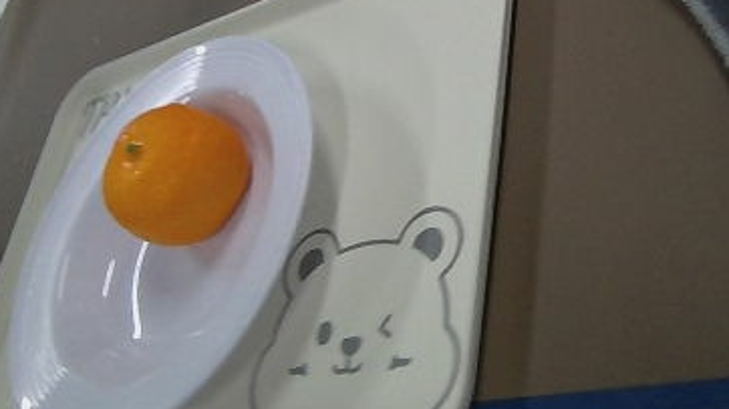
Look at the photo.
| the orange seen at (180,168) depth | 48 centimetres. |
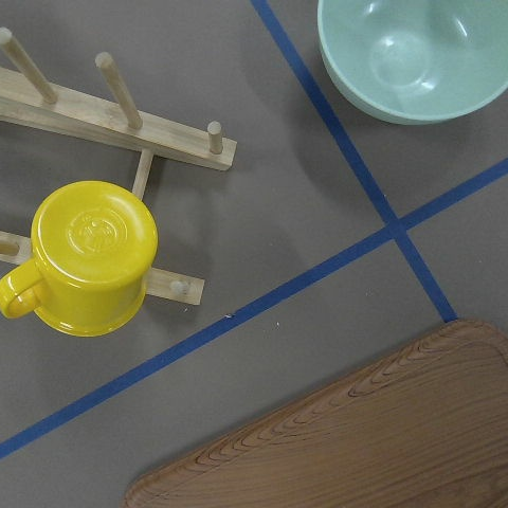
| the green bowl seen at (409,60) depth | 36 centimetres. |
